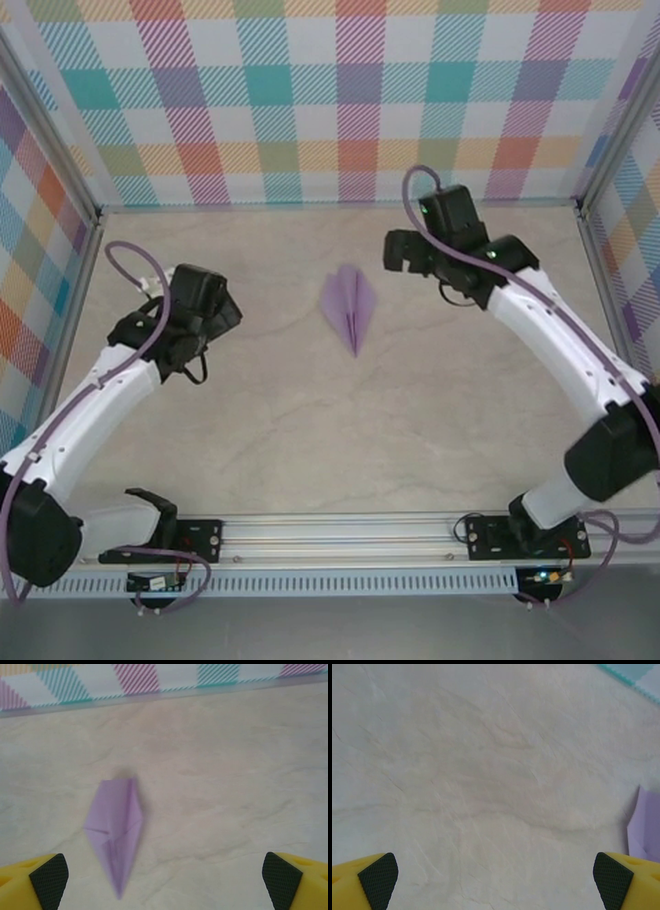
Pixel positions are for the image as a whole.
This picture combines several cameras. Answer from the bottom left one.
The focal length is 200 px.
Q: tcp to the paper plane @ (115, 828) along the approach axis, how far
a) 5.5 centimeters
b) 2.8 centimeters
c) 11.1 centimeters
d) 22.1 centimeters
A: d
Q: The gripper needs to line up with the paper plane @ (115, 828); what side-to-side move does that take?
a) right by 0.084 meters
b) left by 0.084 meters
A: b
